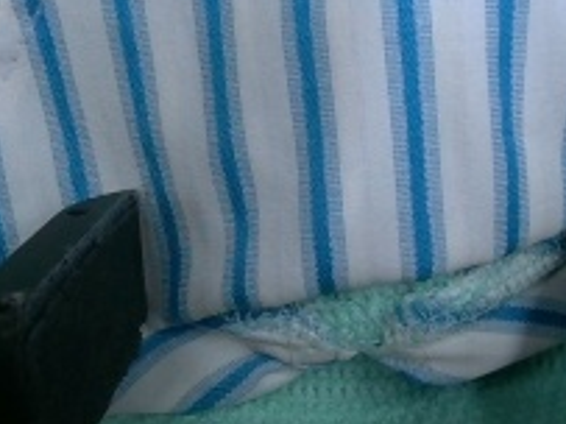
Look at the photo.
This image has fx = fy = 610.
In this image, is the spot at (380, 82) over 50 millimetres away from the camera? Return a boolean. Answer: True
Distance of the spot at (121, 246) relative to the spot at (266, 160)? A rough figure will do. Tell me briefly. Answer: roughly 23 millimetres
The spot at (266, 160) — depth? A rough figure will do. Tell me briefly. Answer: 88 millimetres from the camera.
